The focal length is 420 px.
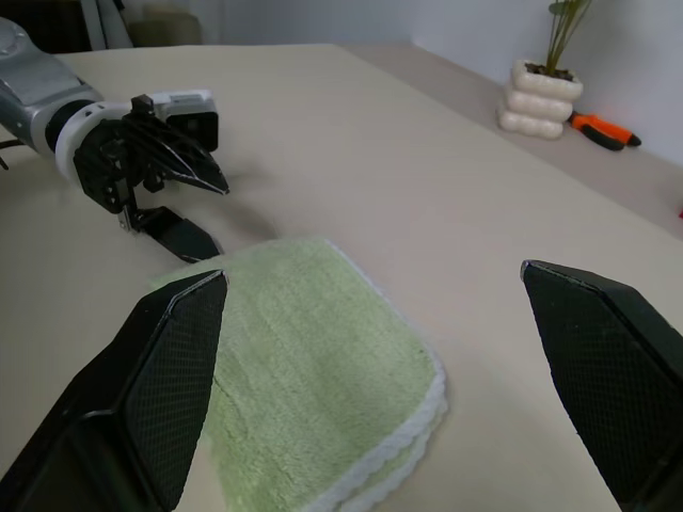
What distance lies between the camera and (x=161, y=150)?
248mm

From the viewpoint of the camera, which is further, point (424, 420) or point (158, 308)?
point (424, 420)

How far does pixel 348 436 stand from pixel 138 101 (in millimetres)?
236

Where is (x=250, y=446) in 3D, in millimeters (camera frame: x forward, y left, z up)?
(203, 42, -93)

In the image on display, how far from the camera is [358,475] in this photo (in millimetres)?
197

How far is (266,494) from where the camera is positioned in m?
0.187

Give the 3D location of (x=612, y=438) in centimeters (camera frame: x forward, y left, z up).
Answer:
(7.0, -4.6, -3.1)

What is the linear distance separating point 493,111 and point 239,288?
0.537m

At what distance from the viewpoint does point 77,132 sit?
10.22 inches

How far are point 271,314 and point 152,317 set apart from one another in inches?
7.65

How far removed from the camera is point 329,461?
200 millimetres

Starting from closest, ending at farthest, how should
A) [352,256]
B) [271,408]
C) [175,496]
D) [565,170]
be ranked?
[175,496] → [271,408] → [352,256] → [565,170]

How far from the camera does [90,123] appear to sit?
0.262 metres

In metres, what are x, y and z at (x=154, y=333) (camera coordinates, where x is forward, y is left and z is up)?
(0.066, 0.029, -0.013)

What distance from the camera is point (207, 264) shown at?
11.43 inches

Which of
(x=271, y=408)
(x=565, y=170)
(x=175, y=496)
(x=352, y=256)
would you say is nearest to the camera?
(x=175, y=496)

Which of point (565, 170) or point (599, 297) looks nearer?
point (599, 297)

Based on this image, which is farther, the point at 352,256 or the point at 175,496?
the point at 352,256

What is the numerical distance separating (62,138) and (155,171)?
5.8 centimetres

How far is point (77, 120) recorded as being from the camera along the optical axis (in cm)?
26.2

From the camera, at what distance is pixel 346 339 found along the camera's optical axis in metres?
0.254

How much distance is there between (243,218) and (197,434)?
0.273 metres

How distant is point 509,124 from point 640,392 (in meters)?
0.599
